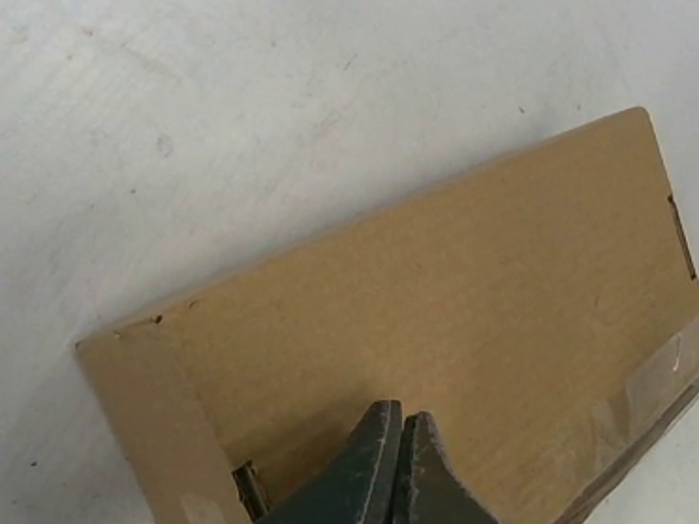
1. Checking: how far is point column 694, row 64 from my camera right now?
Point column 694, row 64 sits about 368 millimetres away.
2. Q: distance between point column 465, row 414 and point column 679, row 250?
~117 millimetres
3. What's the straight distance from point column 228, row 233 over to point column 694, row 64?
About 281 millimetres, straight-line.
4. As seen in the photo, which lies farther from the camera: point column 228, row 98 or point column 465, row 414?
Point column 228, row 98, by depth.
